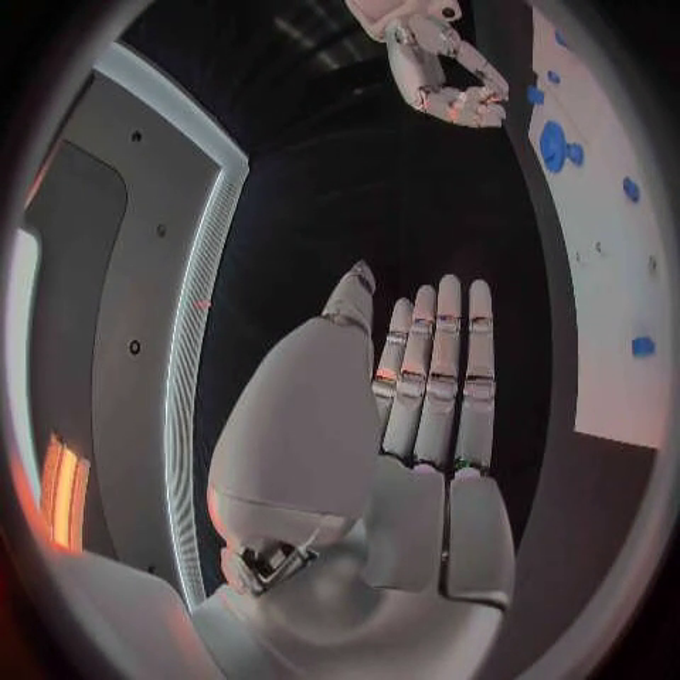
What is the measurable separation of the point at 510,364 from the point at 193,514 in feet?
5.381

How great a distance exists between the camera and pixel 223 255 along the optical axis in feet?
3.457

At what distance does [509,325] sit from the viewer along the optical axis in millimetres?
419

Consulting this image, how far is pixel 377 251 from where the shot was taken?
62.3 cm

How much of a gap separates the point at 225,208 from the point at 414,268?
4.233 ft

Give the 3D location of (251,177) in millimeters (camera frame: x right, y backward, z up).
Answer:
(-675, -1147, 971)

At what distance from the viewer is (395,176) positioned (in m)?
0.649

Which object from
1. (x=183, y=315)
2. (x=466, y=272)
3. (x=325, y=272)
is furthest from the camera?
(x=183, y=315)

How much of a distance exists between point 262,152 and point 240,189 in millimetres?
302

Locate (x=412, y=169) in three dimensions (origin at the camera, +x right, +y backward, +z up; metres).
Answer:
(0.285, -0.623, 0.548)

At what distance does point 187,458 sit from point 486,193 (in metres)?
1.772

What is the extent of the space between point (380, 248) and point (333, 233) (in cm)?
20.8

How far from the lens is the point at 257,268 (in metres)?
0.866

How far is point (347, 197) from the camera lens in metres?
0.722

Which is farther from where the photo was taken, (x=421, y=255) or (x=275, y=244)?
(x=275, y=244)

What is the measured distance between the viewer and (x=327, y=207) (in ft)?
2.475

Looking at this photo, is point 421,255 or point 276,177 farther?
point 276,177

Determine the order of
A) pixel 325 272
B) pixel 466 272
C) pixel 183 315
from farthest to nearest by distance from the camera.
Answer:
pixel 183 315
pixel 325 272
pixel 466 272

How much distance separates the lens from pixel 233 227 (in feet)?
3.535

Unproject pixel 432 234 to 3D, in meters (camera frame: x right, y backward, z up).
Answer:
(0.297, -0.552, 0.277)

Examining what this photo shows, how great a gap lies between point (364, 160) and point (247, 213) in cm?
77.0

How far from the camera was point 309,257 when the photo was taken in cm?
73.9
